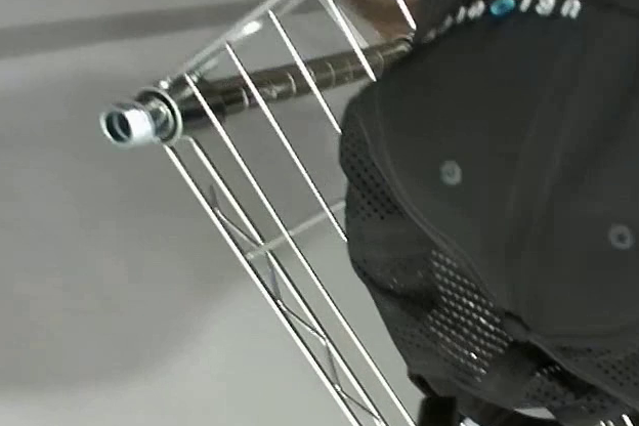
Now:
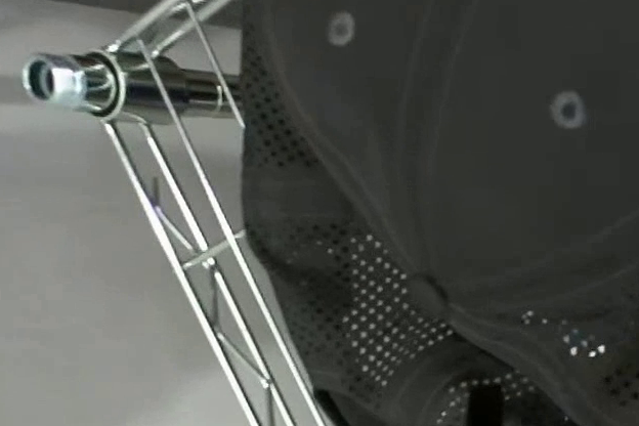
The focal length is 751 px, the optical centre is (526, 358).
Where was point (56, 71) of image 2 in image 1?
[129, 116]
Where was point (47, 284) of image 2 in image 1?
[66, 240]
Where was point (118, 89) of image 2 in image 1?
[175, 121]
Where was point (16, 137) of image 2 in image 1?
[1, 97]
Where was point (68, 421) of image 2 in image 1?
[114, 364]
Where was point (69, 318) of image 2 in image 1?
[92, 270]
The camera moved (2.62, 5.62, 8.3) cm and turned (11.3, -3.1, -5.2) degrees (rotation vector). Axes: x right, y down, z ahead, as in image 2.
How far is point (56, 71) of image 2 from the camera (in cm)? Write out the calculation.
In image 1: (129, 116)
Lens distortion: small
Without the rotation = (129, 116) rotated by (-11.3, 3.1, 5.2) degrees = (211, 245)
Disparity in y = 245 − 71 = 174 px
Pixels from centre = 245 − 358 = -113 px
Depth = (focal length × move down − pixels from centre × move ahead) / disparity = (751 × 5.62 − (-113) × 8.3) / 174 = (4220.62 − (-937.9)) / 174 = 5158.52 / 174 = 29.6 cm
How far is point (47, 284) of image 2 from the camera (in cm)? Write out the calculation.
In image 1: (66, 240)
Lens distortion: small
Without the rotation = (66, 240) rotated by (-11.3, 3.1, 5.2) degrees = (132, 353)
Disparity in x = 132 − 47 = 85 px
Pixels from centre = 132 − 526 = -394 px
Depth = (focal length × move right − pixels from centre × move ahead) / disparity = (751 × 2.62 − (-394) × 8.3) / 85 = (1967.62 − (-3270.2)) / 85 = 5237.82 / 85 = 61.6 cm
